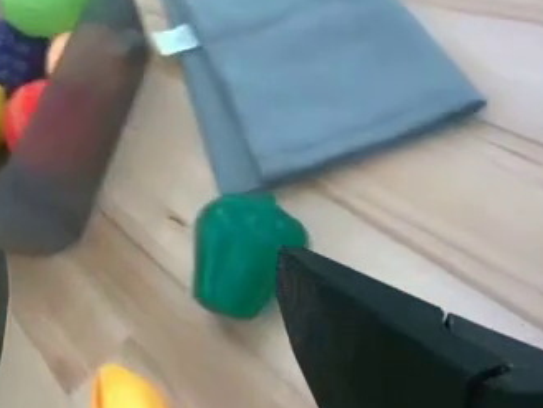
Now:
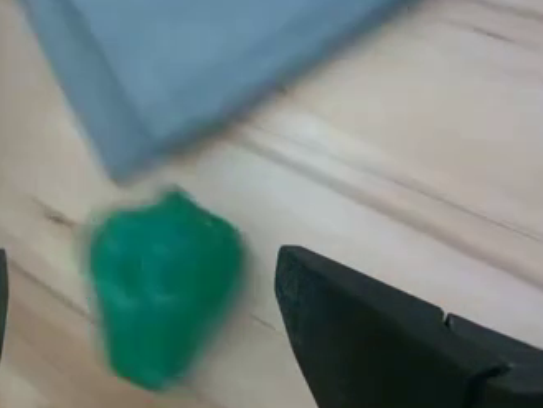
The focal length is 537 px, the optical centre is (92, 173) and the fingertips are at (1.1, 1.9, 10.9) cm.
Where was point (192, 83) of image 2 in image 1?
[295, 144]
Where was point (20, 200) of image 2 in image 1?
[152, 203]
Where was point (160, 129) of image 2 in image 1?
[266, 170]
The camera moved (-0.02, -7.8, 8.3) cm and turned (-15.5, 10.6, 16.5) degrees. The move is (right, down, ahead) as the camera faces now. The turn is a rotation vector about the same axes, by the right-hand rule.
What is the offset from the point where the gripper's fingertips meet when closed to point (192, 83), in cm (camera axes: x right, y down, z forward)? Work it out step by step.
Match in image 1: (295, 144)
Lens distortion: small
Without the rotation = (295, 144) rotated by (15.5, -10.6, -16.5) degrees = (160, -45)
Shift in y = -45 - 83 = -128 px
Pixels from centre = -45 - 173 = -218 px
Depth = (focal length * move down - pixels from centre * move ahead) / shift = (537 * (-7.8) - (-218) * 8.3) / (-128) = (-4188.6 - (-1809.4)) / (-128) = -2379.2 / (-128) = 18.6 cm
Right of the camera = (x - centre x) * depth / focal length = (192 - 92) * 18.6 / 537 = 3.5 cm
Down from the camera = (y - centre y) * depth / focal length = (83 - 173) * 18.6 / 537 = -3.1 cm
Offset = (right, down, depth) - fingertips = (3.5, -3.1, 18.6) - (1.1, 1.9, 10.9) = (2.4, -5.0, 7.7) cm
Would the fingertips close on that exact spot? no
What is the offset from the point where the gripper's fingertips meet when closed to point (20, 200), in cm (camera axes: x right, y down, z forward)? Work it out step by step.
Match in image 1: (152, 203)
Lens distortion: small
Without the rotation = (152, 203) rotated by (15.5, -10.6, -16.5) degrees = (38, 53)
Shift in y = 53 - 200 = -147 px
Pixels from centre = 53 - 173 = -120 px
Depth = (focal length * move down - pixels from centre * move ahead) / shift = (537 * (-7.8) - (-120) * 8.3) / (-147) = (-4188.6 - (-996)) / (-147) = -3192.6 / (-147) = 21.7 cm
Right of the camera = (x - centre x) * depth / focal length = (20 - 92) * 21.7 / 537 = -2.9 cm
Down from the camera = (y - centre y) * depth / focal length = (200 - 173) * 21.7 / 537 = 1.1 cm
Offset = (right, down, depth) - fingertips = (-2.9, 1.1, 21.7) - (1.1, 1.9, 10.9) = (-4.0, -0.8, 10.8) cm
Would the fingertips close on that exact spot? no
